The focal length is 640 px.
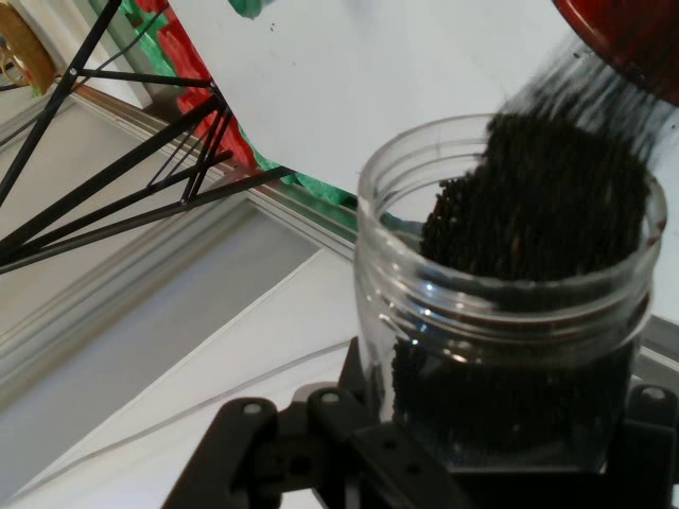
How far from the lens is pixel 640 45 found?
229 millimetres

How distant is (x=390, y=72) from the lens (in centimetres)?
47.7

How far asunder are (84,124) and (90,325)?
123.9 cm

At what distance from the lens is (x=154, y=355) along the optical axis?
3.189 feet

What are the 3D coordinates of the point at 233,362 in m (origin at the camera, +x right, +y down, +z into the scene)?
(-0.146, 0.150, 0.889)

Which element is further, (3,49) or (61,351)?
(3,49)

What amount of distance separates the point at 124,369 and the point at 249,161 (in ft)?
1.38

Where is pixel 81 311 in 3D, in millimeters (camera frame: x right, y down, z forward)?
(-434, 96, 1086)

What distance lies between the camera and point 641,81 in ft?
0.75

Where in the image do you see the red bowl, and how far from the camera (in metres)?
(637,37), 0.230 metres

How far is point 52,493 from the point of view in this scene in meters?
0.83

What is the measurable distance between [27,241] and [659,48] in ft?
2.84

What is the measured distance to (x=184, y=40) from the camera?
102.5cm

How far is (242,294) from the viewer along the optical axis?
100.8 centimetres

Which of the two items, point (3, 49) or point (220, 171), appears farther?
point (3, 49)

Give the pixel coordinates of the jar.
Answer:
(509, 308)

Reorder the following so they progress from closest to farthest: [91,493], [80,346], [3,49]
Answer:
[91,493], [80,346], [3,49]

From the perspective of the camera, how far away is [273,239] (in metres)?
1.10

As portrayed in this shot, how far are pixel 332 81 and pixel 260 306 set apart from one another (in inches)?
18.76
